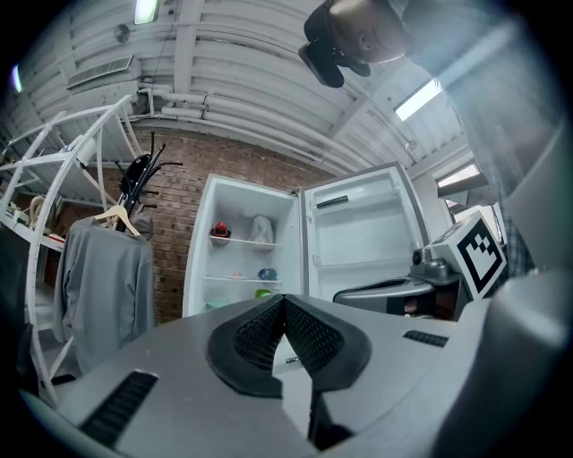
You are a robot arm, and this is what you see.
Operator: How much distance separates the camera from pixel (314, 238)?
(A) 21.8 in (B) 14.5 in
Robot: A
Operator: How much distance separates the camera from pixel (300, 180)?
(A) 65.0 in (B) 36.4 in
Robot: A
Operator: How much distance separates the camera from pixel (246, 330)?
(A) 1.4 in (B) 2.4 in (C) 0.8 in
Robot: B
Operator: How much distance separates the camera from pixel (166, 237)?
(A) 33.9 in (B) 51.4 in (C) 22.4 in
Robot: A
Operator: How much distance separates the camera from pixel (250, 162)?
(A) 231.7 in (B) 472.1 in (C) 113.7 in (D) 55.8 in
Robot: D
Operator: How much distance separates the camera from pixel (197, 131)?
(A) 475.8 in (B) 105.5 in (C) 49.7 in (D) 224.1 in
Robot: C
